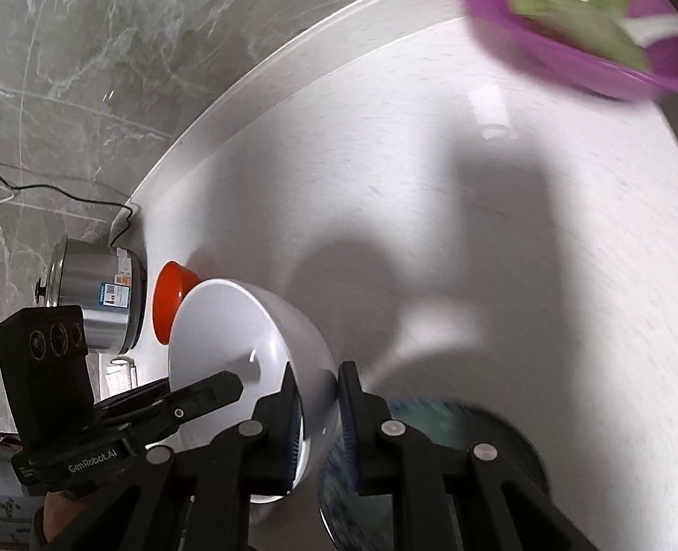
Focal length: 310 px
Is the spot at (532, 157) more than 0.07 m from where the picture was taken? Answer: Yes.
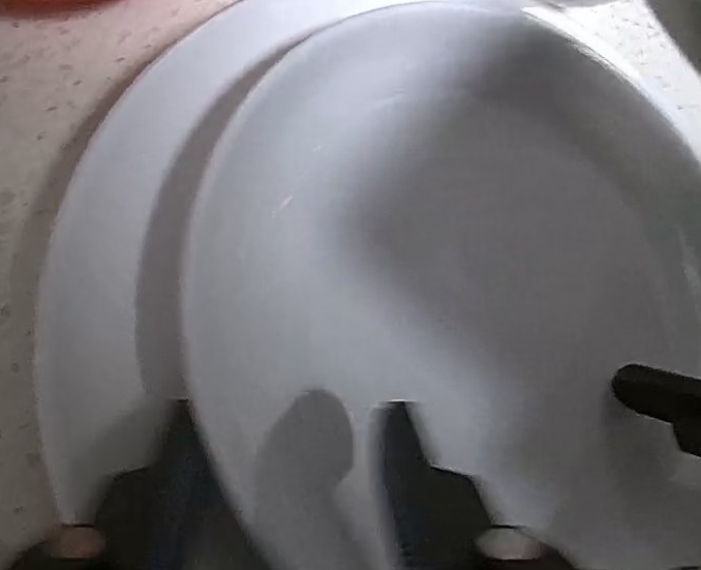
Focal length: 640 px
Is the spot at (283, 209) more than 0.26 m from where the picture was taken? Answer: No.
